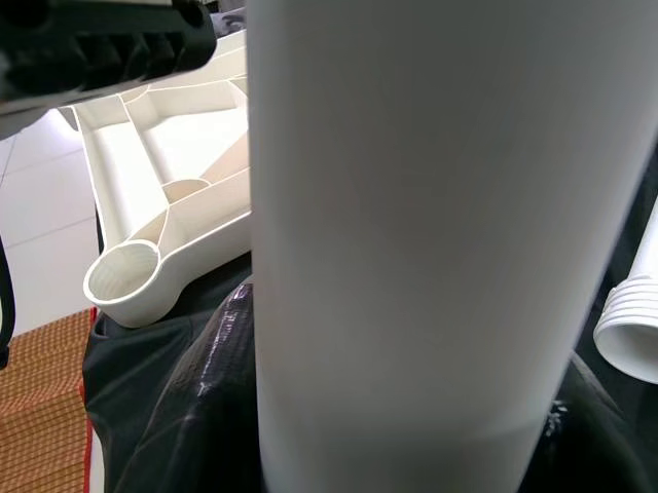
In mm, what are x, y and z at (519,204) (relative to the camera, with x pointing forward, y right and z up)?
(48, 22, 4)

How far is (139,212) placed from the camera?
32.2 cm

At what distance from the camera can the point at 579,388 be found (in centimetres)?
6.1

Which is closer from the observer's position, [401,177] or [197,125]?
[401,177]

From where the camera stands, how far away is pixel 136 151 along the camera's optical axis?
388mm

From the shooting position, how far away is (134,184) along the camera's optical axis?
352mm

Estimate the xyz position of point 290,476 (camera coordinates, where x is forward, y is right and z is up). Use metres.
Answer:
(0.057, -0.006, -0.033)

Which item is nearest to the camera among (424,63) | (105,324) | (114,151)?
(424,63)

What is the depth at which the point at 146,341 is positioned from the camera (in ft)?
0.791

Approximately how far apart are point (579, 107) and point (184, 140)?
1.269 feet

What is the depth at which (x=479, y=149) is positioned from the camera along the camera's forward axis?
0.149ft

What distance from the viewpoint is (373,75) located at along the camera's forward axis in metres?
0.044

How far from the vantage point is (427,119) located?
4.5 centimetres

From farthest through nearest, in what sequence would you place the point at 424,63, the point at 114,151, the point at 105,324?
the point at 114,151 > the point at 105,324 > the point at 424,63

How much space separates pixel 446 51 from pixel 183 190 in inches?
11.61

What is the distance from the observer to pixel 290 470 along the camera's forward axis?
2.25 inches

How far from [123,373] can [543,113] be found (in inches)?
9.94

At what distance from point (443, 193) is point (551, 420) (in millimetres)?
40

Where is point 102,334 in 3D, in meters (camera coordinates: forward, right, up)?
(0.263, -0.145, -0.060)

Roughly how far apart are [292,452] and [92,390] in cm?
23.2

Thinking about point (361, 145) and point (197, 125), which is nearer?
point (361, 145)
